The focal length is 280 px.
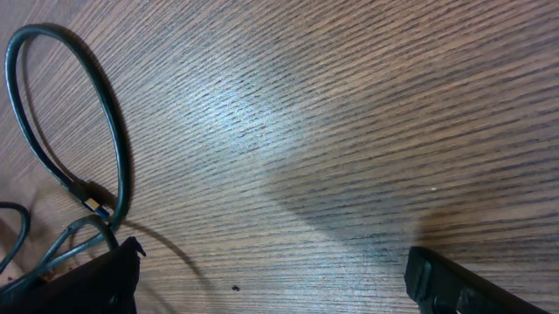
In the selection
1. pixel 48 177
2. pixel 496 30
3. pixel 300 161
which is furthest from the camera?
pixel 48 177

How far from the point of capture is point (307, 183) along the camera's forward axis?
0.114 m

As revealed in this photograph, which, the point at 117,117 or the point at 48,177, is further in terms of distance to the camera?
the point at 48,177

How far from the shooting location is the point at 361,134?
0.100 m

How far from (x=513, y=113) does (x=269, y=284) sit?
120 mm

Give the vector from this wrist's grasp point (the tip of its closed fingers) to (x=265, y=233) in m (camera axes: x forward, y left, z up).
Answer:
(0.037, 0.005, -0.001)

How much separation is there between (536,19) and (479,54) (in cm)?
1.3

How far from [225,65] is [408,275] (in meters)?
0.106

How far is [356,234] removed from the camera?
0.363ft

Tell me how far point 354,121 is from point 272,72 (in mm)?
36

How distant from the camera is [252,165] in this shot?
0.124 metres

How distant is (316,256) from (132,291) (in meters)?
0.071

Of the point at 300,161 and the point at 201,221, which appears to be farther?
the point at 201,221

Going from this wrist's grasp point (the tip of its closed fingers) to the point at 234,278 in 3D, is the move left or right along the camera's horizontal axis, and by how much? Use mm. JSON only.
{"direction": "left", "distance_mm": 22}

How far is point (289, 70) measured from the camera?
0.104 metres

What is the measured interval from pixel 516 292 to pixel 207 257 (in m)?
0.133

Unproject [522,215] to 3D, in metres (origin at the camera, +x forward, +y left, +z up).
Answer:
(0.084, -0.074, -0.018)

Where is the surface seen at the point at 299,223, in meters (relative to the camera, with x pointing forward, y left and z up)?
(0.121, -0.010, -0.029)

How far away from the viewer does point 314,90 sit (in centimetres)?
10.3

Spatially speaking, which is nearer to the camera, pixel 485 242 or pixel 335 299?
pixel 485 242

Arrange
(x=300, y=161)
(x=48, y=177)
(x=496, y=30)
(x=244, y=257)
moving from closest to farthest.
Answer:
(x=496, y=30) < (x=300, y=161) < (x=244, y=257) < (x=48, y=177)

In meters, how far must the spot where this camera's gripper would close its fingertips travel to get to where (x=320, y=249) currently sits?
0.032

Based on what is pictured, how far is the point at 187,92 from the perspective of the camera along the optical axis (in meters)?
0.129

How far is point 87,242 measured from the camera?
207 millimetres

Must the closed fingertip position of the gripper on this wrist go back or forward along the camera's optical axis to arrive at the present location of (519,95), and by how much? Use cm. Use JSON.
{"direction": "back", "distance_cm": 1.8}

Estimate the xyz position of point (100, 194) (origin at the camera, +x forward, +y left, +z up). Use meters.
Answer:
(0.189, 0.119, -0.026)

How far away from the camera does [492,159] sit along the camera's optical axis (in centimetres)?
8.3
